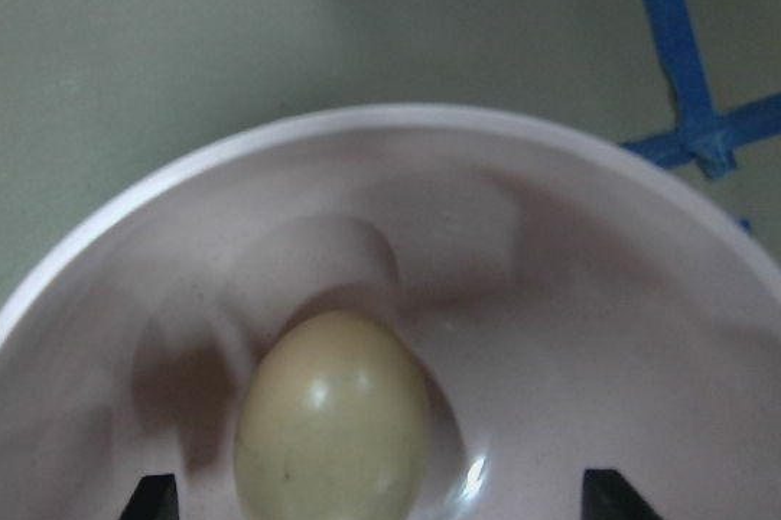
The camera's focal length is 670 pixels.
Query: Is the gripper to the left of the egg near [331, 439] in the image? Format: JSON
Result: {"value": false}
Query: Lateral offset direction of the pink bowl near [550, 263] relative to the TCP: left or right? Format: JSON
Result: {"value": "right"}
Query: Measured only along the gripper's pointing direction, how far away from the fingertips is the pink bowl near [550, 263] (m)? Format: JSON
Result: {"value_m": 0.007}
